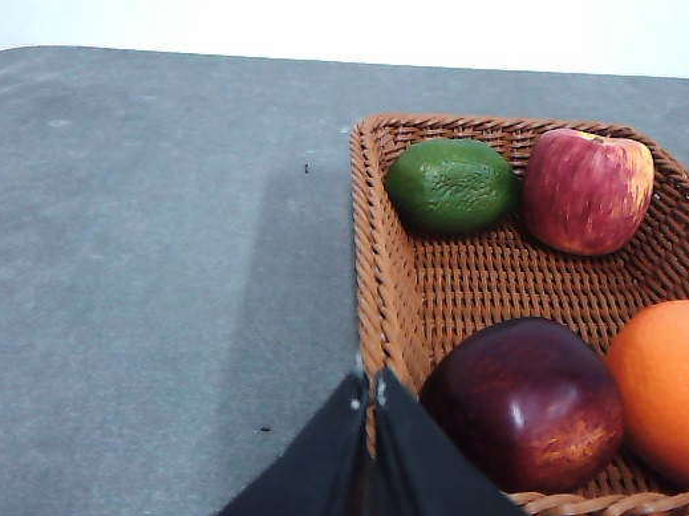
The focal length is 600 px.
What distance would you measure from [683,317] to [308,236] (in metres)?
0.225

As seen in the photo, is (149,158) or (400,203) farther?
(149,158)

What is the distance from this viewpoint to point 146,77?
0.624 m

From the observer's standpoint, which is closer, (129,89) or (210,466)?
(210,466)

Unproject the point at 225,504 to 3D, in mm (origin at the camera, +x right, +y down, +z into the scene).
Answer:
(-44, 92, 231)

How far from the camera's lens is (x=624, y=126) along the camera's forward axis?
0.388 metres

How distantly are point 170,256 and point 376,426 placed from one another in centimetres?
27.7

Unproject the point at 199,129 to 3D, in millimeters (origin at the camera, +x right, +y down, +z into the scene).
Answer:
(-123, -110, 521)

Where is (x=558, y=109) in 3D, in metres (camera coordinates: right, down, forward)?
(0.217, -0.151, 0.601)

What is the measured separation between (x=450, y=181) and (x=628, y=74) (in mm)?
509

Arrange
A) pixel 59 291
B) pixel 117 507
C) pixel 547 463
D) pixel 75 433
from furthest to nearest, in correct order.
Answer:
pixel 59 291 > pixel 75 433 > pixel 117 507 > pixel 547 463

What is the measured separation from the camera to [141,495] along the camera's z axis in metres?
0.233

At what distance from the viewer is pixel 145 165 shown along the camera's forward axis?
18.09 inches

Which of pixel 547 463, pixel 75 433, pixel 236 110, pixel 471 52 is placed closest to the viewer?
pixel 547 463

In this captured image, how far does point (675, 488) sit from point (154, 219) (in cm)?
32.0

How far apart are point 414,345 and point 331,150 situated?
270 mm

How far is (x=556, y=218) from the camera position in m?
0.332

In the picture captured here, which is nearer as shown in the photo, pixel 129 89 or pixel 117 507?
pixel 117 507

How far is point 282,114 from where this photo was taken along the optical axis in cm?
55.7

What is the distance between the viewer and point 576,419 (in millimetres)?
189

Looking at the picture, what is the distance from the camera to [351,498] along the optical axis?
0.315ft

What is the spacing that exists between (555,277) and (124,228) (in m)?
0.264

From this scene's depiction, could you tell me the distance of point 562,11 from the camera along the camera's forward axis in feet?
2.224
